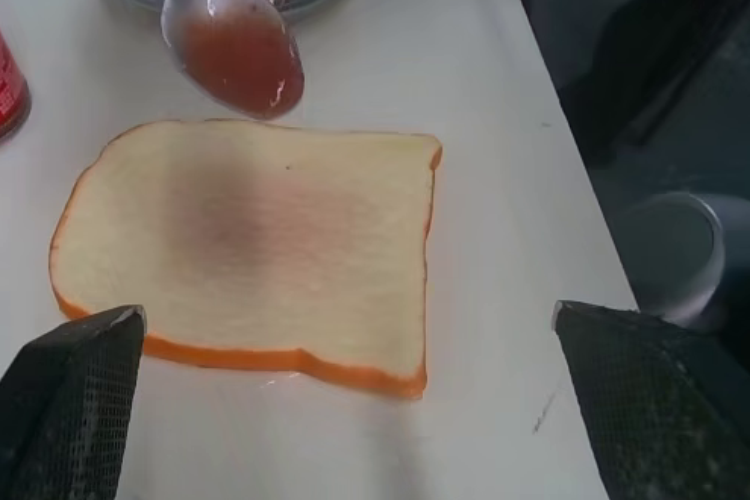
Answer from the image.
the bread slice span across = 13.1 centimeters.
estimated depth of the bread slice = 21.2 centimeters.
